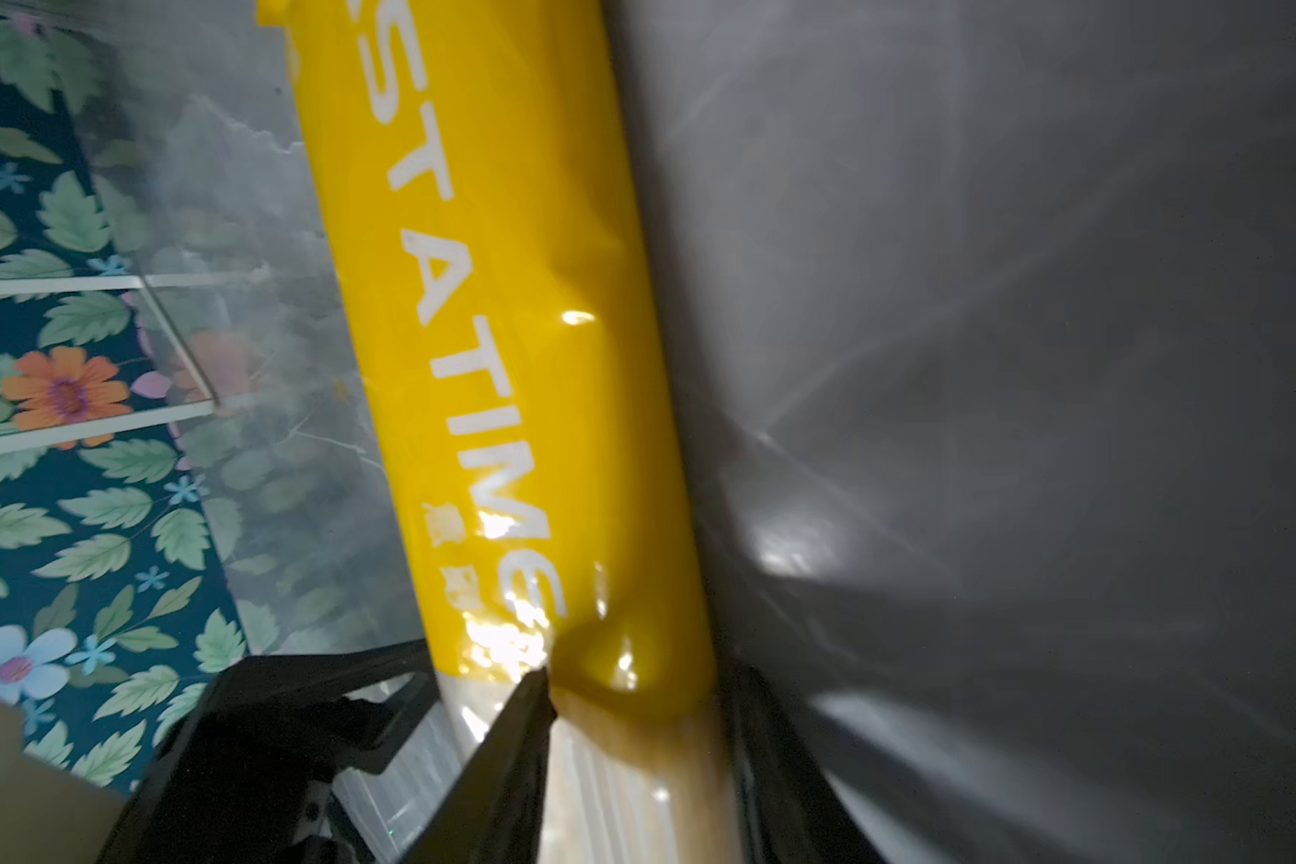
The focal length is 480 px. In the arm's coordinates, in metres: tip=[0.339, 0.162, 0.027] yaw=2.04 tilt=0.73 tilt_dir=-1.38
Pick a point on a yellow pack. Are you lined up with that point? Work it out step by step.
Yellow pack: at (458, 109)
Where the gripper would land if lowered vertically: (632, 692)
Gap right in the picture ≈ -0.025 m
Gap up in the picture ≈ 0.097 m
Picture right, in the arm's axes = (cos(yaw), sin(yaw)) = (cos(2.04), sin(2.04)) = (-0.452, 0.892)
Picture up, in the arm's axes = (-sin(yaw), cos(yaw)) = (-0.892, -0.452)
Move = gap right · picture right + gap up · picture up = -0.025 · (-0.452, 0.892) + 0.097 · (-0.892, -0.452) = (-0.075, -0.066) m
Goal = tip + move = (0.339, 0.162) + (-0.075, -0.066) = (0.264, 0.096) m
Distance to move = √((-0.075)² + (-0.066)²) = 0.100 m
Lined up (within 0.02 m)? 0.100 ≥ 0.02, so no
